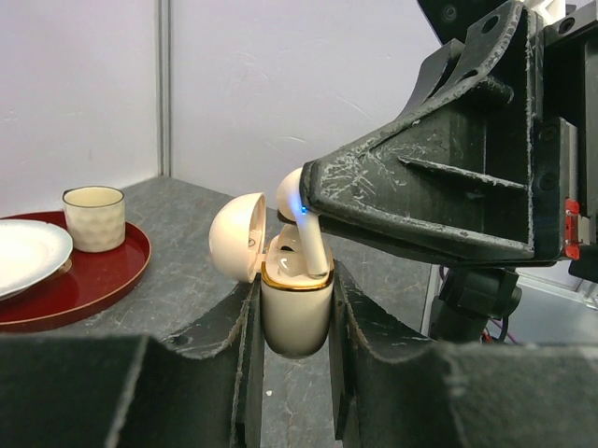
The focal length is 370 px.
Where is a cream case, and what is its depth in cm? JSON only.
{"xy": [295, 299], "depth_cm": 10.6}
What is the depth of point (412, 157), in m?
0.12
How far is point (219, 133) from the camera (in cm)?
90.1
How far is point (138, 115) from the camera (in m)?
0.87
